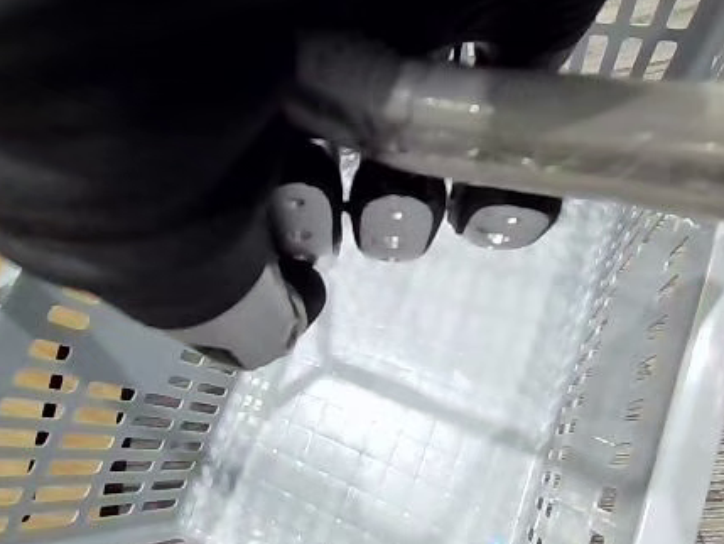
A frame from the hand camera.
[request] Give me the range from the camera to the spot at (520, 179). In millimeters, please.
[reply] 66
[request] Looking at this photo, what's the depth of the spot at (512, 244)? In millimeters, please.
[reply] 106
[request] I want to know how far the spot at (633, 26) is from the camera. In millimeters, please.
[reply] 280
